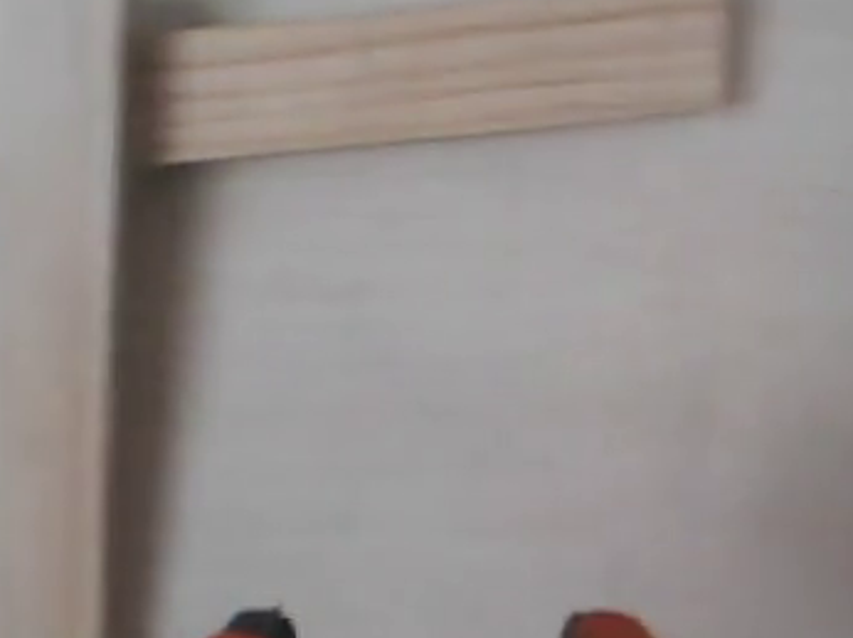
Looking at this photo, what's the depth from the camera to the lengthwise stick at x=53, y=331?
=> About 0.169 m.
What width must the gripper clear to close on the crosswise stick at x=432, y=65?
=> Roughly 0.018 m.
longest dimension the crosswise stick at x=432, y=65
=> About 0.084 m, I think.
